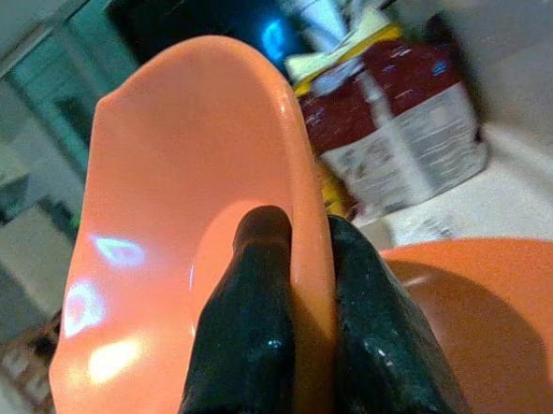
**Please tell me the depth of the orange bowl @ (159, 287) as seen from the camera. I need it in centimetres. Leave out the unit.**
20.5

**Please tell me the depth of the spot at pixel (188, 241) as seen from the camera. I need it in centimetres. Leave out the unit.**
19.6

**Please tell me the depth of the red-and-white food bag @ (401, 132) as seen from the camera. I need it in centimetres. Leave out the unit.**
37.9

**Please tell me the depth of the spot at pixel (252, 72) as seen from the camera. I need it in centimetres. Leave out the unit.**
10.0

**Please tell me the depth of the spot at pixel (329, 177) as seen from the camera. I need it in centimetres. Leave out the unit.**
43.7

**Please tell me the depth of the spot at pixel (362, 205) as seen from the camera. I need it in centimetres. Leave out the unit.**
43.0

